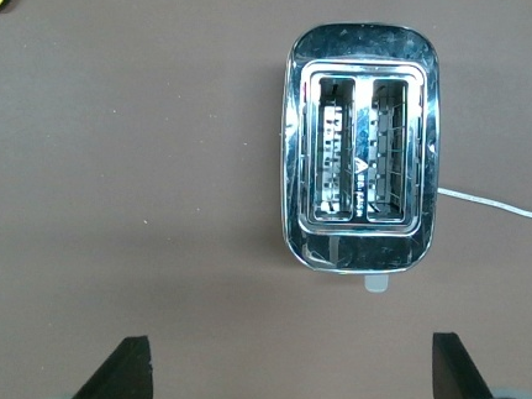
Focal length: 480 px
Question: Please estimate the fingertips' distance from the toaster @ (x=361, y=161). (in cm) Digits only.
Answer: 31.7

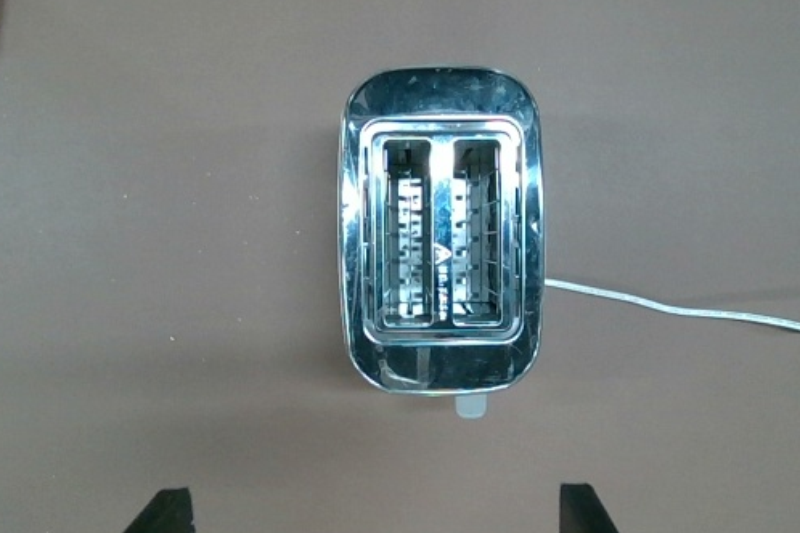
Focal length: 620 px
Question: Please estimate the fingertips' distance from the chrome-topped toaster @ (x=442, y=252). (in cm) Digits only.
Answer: 31.5

